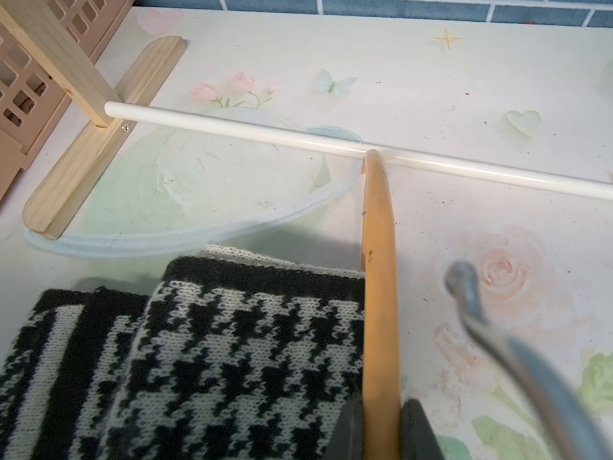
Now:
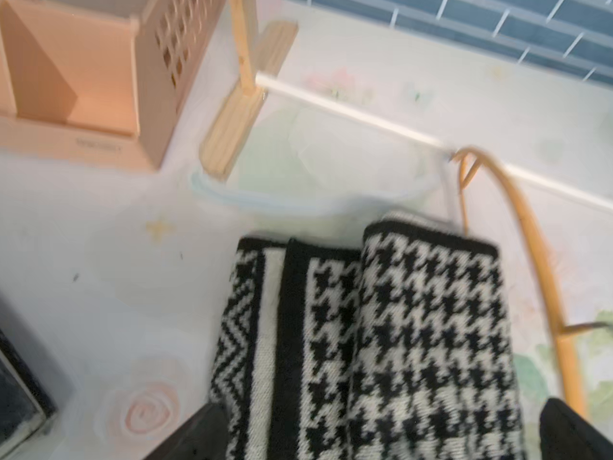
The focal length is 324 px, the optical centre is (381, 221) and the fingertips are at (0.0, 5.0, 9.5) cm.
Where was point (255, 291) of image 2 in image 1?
[30, 366]
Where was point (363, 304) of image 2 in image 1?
[120, 386]
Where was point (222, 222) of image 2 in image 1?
[50, 274]
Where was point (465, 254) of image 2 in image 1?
[316, 297]
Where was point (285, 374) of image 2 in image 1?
out of view
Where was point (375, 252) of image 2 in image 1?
[149, 309]
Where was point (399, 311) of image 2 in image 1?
[161, 401]
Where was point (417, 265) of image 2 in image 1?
[219, 324]
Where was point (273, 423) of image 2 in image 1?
out of view
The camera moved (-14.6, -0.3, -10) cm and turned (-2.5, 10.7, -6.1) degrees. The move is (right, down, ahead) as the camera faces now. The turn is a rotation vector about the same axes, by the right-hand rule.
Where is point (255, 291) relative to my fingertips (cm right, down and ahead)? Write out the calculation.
Match in image 1: (30, 366)
Lens distortion: small
Without the rotation = (30, 366) rotated by (2.5, -10.7, 6.1) degrees = (-146, 336)
Shift in x = -146 - 255 = -401 px
Pixels from centre = -146 - 381 = -527 px
Depth = (focal length * move right - pixels from centre * move ahead) / shift = (324 * (-14.6) - (-527) * (-10)) / (-401) = (-4730.4 - 5270) / (-401) = -10000.4 / (-401) = 24.9 cm
Right of the camera: about -9.7 cm
Down from the camera: about 5.0 cm
Offset = (right, down, depth) - fingertips = (-9.7, 5.0, 24.9) - (0.0, 5.0, 9.5) = (-9.7, 0.0, 15.4) cm
Between the fingers? no
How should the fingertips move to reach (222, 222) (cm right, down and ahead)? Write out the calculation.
Match in image 1: (50, 274)
Lens distortion: small
Without the rotation = (50, 274) rotated by (2.5, -10.7, 6.1) degrees = (-107, 223)
Shift in x = -107 - 222 = -329 px
Pixels from centre = -107 - 381 = -488 px
Depth = (focal length * move right - pixels from centre * move ahead) / shift = (324 * (-14.6) - (-488) * (-10)) / (-329) = (-4730.4 - 4880) / (-329) = -9610.4 / (-329) = 29.2 cm
Right of the camera = (x - centre x) * depth / focal length = (222 - 381) * 29.2 / 324 = -14.3 cm
Down from the camera = (y - centre y) * depth / focal length = (222 - 221) * 29.2 / 324 = 0.1 cm
Offset = (right, down, depth) - fingertips = (-14.3, 0.1, 29.2) - (0.0, 5.0, 9.5) = (-14.3, -4.9, 19.7) cm
Between the fingers? no
